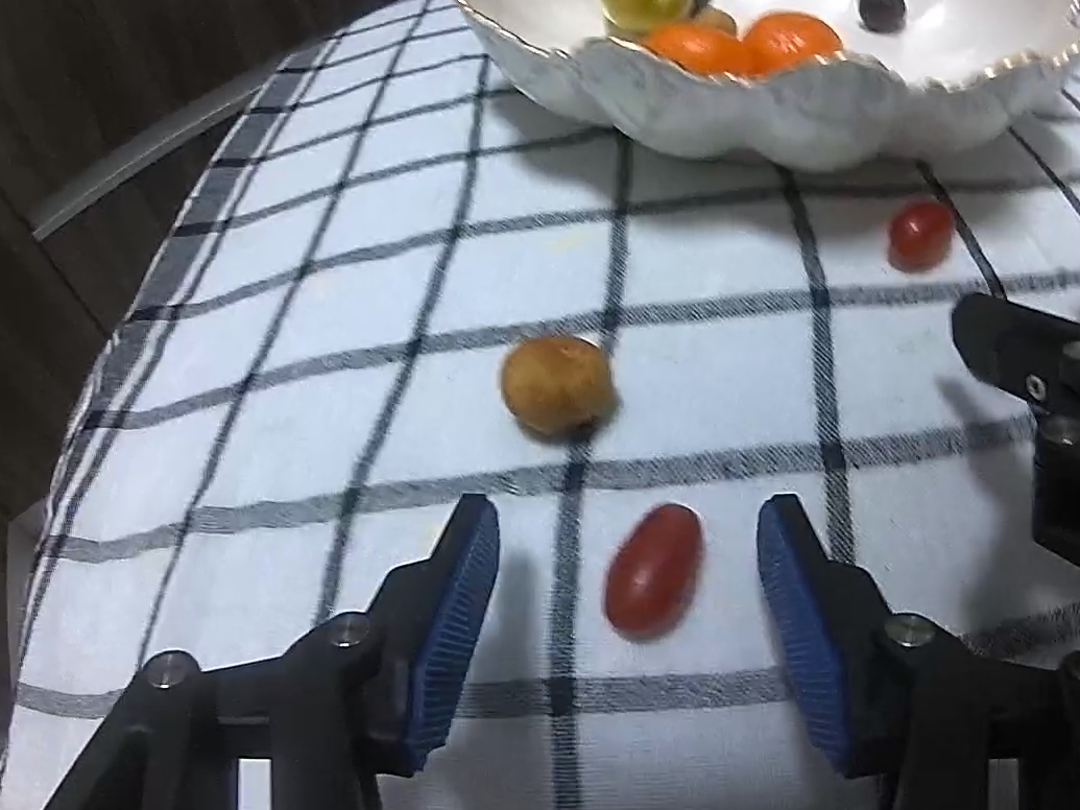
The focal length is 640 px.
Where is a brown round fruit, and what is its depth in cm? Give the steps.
Location: (553, 384)
Edge pixels: (500, 396), (613, 373)
Span in the image = sqrt((613 - 500)^2 + (396 - 373)^2) = 115 px
Actual span: about 2.8 cm
Distance from the camera = focal length * actual span / span in the image = 640 * 2.8 / 115 = 15.6 cm
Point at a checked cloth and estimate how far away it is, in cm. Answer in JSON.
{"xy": [319, 282], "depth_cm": 21.7}
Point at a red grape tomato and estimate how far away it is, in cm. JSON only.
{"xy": [652, 570], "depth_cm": 12.4}
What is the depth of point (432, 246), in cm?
22.3
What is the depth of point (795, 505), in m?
0.114
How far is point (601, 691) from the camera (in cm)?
12.0
